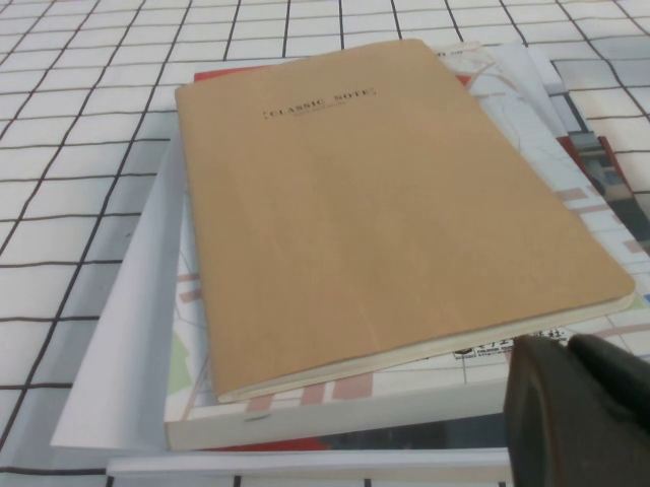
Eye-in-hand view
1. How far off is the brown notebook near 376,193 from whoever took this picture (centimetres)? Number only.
28.7
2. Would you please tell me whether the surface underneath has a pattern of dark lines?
Yes, it does.
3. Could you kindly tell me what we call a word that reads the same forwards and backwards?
It is called a palindrome.
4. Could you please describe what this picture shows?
A closed tan notebook rests on top of a stack of books or papers on a white surface with a dark grid, with part of a dark gripper at the lower right.
